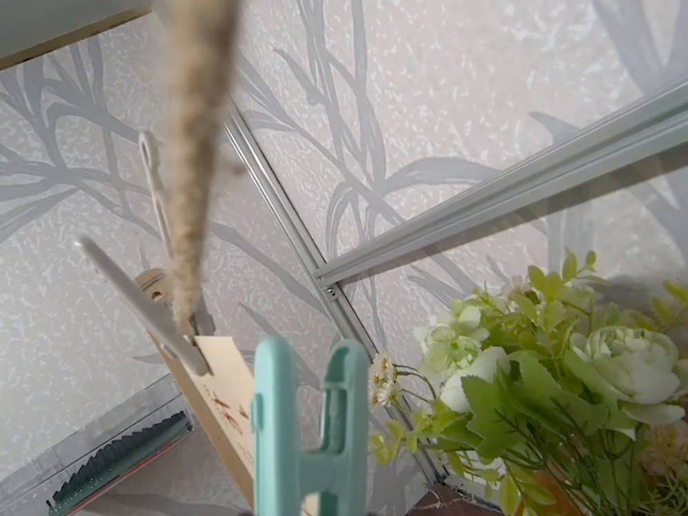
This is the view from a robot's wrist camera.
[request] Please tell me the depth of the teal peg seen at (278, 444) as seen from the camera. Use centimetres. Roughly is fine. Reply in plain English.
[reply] The distance between the lens and the teal peg seen at (278, 444) is 7cm.
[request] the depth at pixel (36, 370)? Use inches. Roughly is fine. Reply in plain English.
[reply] From where the picture was taken, pixel (36, 370) is about 26in away.
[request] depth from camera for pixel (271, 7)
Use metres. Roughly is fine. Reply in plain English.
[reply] From the lens, pixel (271, 7) is about 0.60m away.
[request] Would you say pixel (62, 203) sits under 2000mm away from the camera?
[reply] Yes
